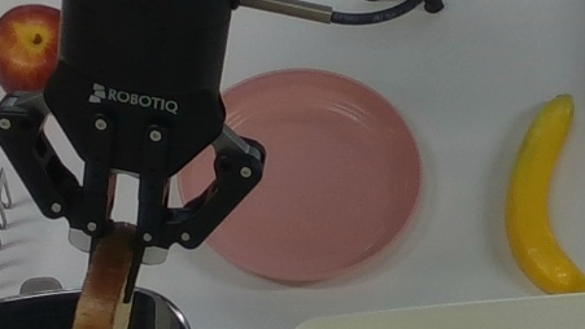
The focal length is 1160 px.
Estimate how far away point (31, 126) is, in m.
0.55
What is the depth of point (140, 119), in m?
0.54
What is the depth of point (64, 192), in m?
0.57
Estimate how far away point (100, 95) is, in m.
0.53
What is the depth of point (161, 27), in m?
0.49
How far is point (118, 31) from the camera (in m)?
0.49
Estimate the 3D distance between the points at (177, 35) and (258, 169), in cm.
8.1
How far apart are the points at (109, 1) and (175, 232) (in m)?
0.13
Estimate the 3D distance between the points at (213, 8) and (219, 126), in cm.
6.2
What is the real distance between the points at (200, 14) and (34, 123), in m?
0.11
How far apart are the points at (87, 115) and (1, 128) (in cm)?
4.1
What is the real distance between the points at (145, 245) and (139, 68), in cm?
10.5
